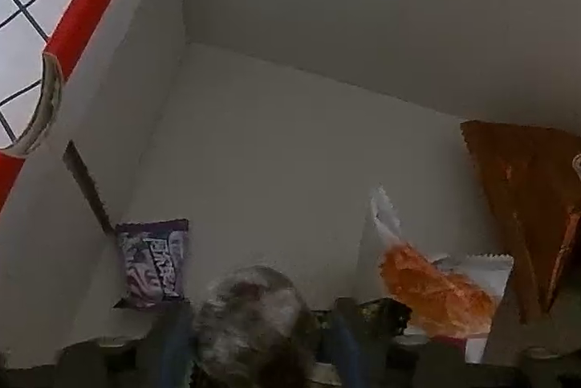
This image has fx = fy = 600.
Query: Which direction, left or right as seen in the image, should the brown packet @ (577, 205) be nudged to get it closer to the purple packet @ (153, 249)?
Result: Left
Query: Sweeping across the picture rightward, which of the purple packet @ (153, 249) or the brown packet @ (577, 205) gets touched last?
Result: The brown packet
